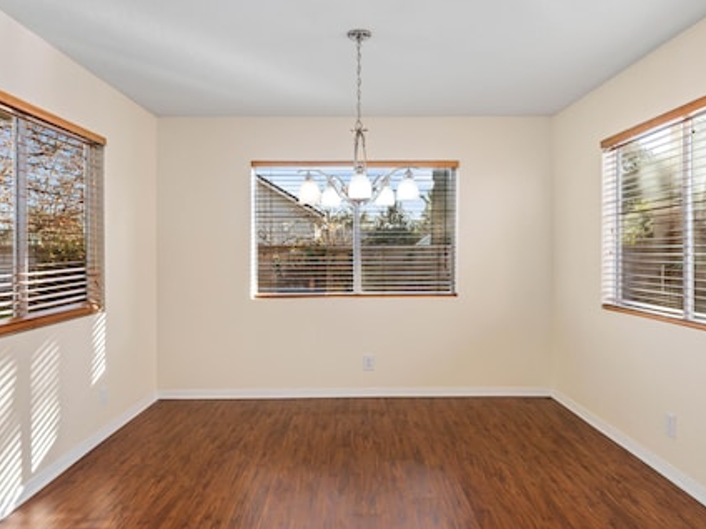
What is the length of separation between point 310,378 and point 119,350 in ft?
5.54

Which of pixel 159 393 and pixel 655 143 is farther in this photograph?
pixel 159 393

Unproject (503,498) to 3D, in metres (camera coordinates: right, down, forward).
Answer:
(0.82, 1.27, 3.12)

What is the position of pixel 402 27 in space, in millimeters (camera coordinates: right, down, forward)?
(273, -1311, 3168)

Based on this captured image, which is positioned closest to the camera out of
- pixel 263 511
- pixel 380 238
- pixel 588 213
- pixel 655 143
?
pixel 263 511

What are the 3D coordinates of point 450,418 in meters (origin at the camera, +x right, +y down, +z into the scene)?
(0.78, 1.24, 4.62)

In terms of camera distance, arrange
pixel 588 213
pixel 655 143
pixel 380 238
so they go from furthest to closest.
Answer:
pixel 380 238 > pixel 588 213 > pixel 655 143

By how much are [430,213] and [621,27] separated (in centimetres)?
249

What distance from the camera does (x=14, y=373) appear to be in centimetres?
309

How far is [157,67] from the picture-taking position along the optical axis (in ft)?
12.6

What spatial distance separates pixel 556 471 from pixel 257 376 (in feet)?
9.18

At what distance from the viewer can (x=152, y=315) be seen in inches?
203

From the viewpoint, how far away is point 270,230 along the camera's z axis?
5368 millimetres

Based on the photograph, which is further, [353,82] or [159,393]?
[159,393]

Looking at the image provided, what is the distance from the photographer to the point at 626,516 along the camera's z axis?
2882 millimetres

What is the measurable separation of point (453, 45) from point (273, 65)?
1187 mm

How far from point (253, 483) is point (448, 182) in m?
3.20

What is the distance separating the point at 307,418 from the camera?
15.3ft

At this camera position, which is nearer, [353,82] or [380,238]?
[353,82]

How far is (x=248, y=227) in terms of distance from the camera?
17.3ft

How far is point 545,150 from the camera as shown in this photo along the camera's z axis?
529 centimetres

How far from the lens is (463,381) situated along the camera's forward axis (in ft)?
17.4

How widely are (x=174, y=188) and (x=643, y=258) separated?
3915mm
